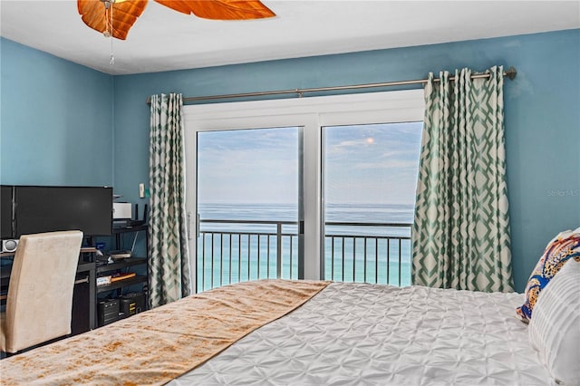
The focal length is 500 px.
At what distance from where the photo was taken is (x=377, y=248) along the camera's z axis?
15.4 ft

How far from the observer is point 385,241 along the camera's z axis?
4.59 meters

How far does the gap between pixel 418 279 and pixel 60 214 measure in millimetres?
2860

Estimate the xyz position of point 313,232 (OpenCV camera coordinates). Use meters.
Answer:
(0.20, 0.34, 4.24)

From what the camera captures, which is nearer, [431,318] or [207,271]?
[431,318]

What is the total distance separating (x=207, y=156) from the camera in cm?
466

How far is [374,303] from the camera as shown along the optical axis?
2346 millimetres

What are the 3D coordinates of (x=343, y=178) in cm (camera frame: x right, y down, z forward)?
(46, -13, 422)

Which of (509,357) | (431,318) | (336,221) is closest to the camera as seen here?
(509,357)

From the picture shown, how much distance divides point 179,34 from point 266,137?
3.86 ft

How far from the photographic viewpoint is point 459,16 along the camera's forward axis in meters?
3.35

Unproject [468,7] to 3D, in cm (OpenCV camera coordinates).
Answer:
(115, -119, 320)

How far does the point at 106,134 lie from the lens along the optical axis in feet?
15.9

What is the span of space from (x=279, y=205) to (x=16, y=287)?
2150 mm

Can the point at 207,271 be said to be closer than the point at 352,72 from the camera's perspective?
No

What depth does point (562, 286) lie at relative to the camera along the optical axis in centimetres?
159

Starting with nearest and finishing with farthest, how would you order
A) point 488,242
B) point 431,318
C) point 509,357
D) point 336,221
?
point 509,357 < point 431,318 < point 488,242 < point 336,221

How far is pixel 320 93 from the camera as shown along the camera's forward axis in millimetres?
4227

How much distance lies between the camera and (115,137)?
16.2 ft

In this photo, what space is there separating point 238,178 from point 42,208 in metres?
1.63

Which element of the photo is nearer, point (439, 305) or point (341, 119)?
point (439, 305)

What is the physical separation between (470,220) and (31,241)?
298cm

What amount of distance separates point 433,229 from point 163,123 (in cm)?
258
